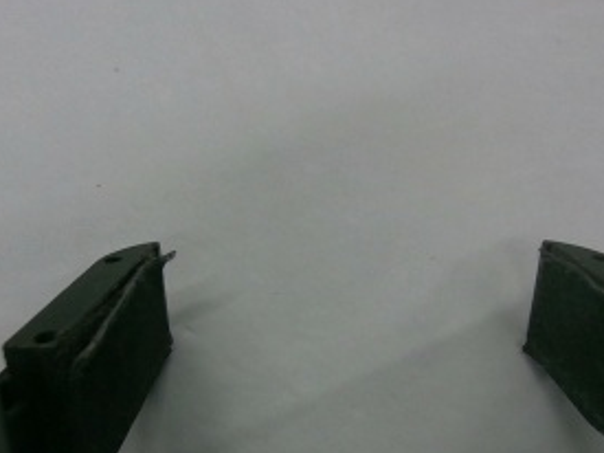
Input: What's the extra depth of the surface at x=356, y=214 beyond the surface at x=104, y=297?
Output: by 0.047 meters
Input: What's the extra depth of the surface at x=3, y=5 beyond the surface at x=286, y=335?
Output: by 0.053 meters
Input: What's the extra depth of the surface at x=207, y=58 beyond the surface at x=381, y=181?
Output: by 0.022 meters
Input: Could you check if the surface at x=23, y=289 is closer to the camera than 0.17 meters? Return a boolean.
Output: True
